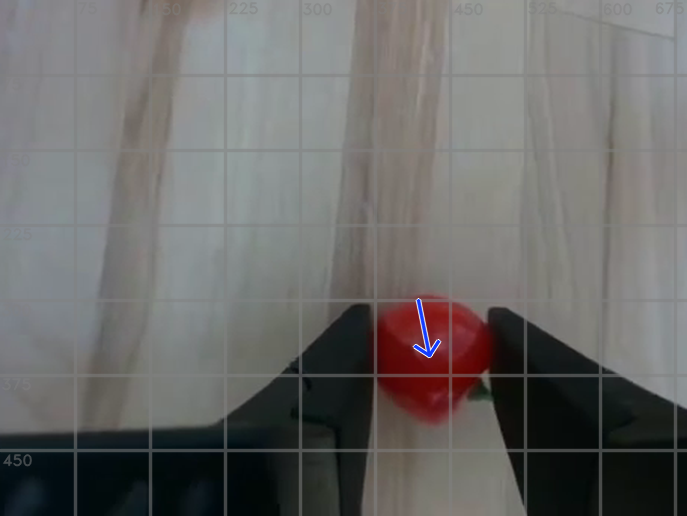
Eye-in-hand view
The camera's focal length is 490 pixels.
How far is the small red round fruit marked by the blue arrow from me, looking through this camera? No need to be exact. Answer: Estimated at 9 cm.
